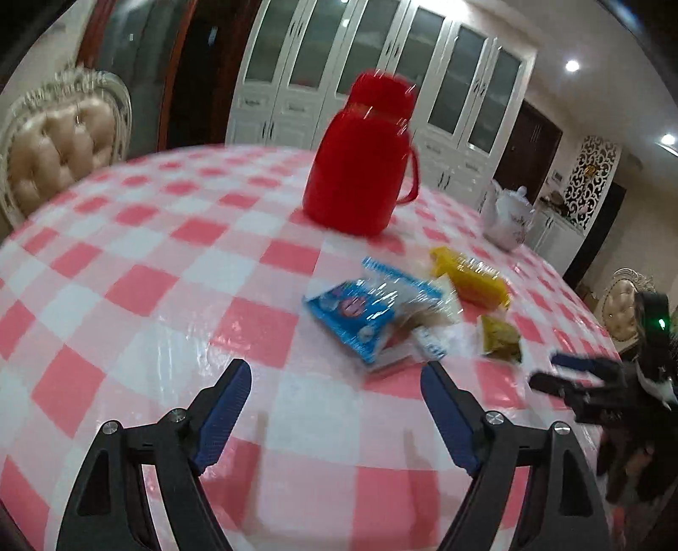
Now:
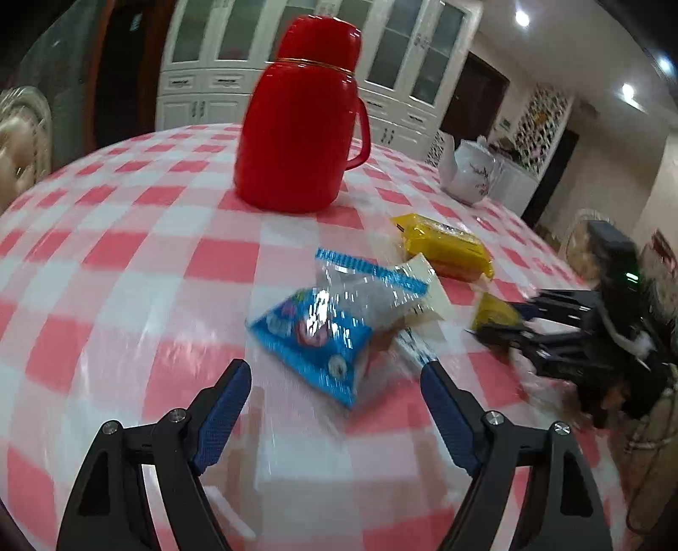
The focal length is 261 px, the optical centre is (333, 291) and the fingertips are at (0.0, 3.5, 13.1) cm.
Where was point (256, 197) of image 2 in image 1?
[321, 217]
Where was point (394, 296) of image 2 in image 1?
[415, 295]
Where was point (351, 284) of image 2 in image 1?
[384, 282]
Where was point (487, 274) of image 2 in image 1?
[503, 304]
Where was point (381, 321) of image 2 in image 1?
[403, 310]
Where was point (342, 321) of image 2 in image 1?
[374, 304]
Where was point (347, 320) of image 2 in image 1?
[378, 304]
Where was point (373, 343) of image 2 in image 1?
[395, 326]
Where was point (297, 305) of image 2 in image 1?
[343, 290]
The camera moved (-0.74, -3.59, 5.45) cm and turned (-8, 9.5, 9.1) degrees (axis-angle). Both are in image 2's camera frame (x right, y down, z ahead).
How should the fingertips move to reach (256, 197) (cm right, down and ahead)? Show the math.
In image 1: (321, 217)
Lens distortion: too large to triangulate
Depth ≈ 26.2 cm
Right of the camera ≈ -8.5 cm
Down from the camera ≈ -10.3 cm
From the fingertips = (right, down, depth) - fingertips = (-8.5, -10.3, 26.2) - (0.0, 3.5, 13.1) = (-8.5, -13.8, 13.1) cm
Is that point where the fingertips would close? no
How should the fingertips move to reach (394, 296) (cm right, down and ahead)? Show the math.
In image 1: (415, 295)
Lens distortion: small
With the camera's turn undone = (415, 295) rotated by (8, -9.5, -9.1) degrees = (367, 250)
Shift in y = 250 - 296 = -46 px
Pixels from centre = 250 - 291 = -41 px
Depth = (focal length * move down - pixels from centre * move ahead) / shift = (261 * (-3.59) - (-41) * 5.45) / (-46) = (-936.99 - (-223.45)) / (-46) = -713.54 / (-46) = 15.5 cm
Right of the camera = (x - centre x) * depth / focal length = (394 - 333) * 15.5 / 261 = 3.6 cm
Down from the camera = (y - centre y) * depth / focal length = (296 - 291) * 15.5 / 261 = 0.3 cm
From the fingertips = (right, down, depth) - fingertips = (3.6, 0.3, 15.5) - (0.0, 3.5, 13.1) = (3.6, -3.2, 2.4) cm
Is that point where the fingertips would close? no
